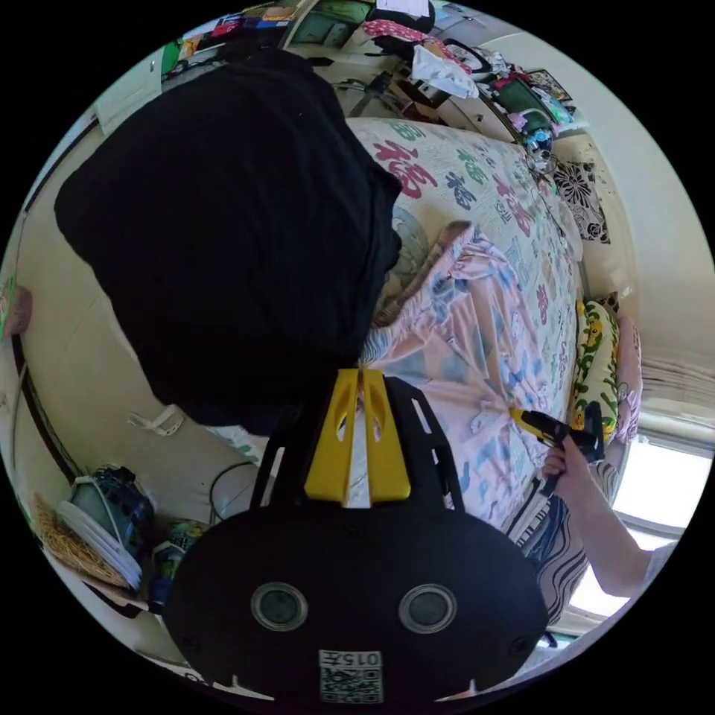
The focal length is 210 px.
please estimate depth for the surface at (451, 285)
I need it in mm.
257 millimeters
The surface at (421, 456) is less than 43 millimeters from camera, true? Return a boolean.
false
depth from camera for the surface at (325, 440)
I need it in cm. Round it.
8 centimeters
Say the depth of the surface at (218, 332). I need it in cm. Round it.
10 centimeters
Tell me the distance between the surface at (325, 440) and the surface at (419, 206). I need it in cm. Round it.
32 centimeters
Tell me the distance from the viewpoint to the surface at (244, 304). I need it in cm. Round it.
10 centimeters
